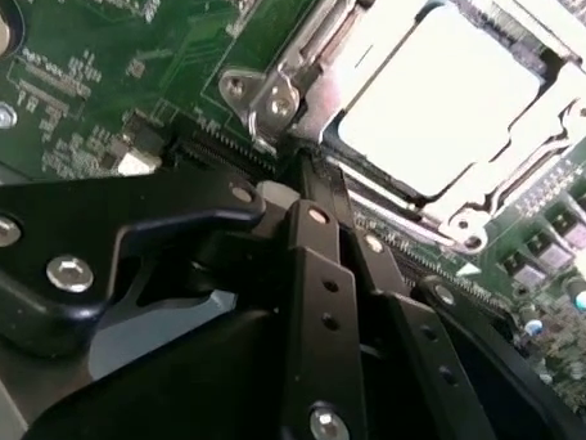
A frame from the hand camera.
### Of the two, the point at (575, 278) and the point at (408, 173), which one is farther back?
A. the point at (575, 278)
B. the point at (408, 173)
A. the point at (575, 278)

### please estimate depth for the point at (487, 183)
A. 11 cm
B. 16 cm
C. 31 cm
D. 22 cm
B. 16 cm

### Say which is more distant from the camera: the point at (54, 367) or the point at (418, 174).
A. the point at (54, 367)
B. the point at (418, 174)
B. the point at (418, 174)

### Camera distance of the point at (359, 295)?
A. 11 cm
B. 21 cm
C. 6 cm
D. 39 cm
A. 11 cm

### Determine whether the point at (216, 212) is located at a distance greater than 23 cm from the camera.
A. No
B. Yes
A. No

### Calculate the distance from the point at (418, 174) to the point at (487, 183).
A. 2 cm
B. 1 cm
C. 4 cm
A. 2 cm

